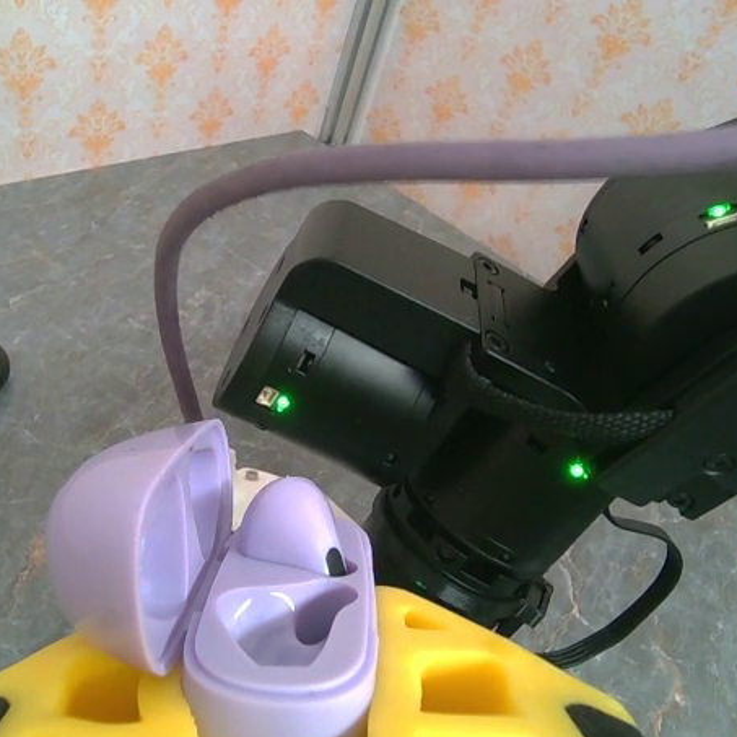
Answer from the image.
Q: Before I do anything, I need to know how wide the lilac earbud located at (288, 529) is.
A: 0.5 inches.
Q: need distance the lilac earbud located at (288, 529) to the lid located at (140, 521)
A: 1.0 inches.
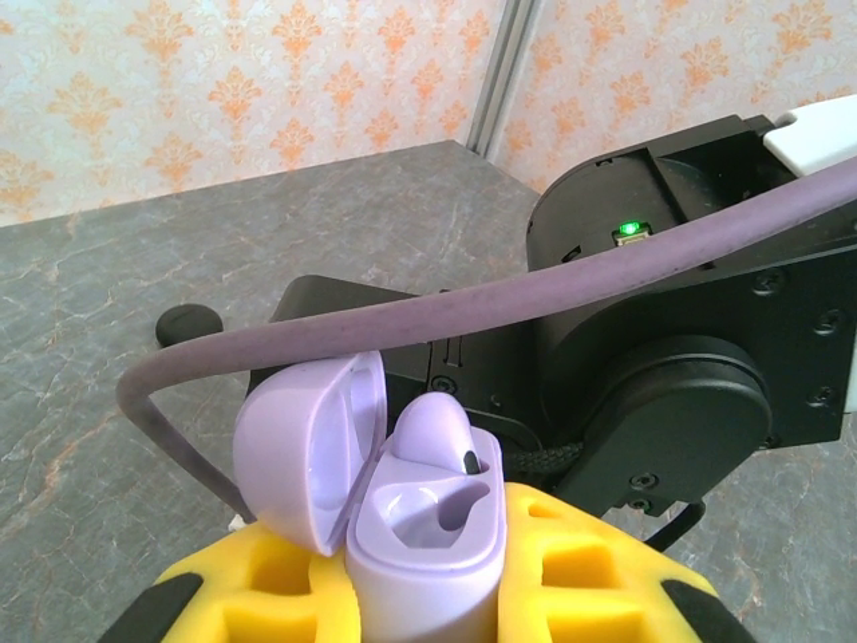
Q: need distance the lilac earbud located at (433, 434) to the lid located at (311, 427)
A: 1.0 inches.
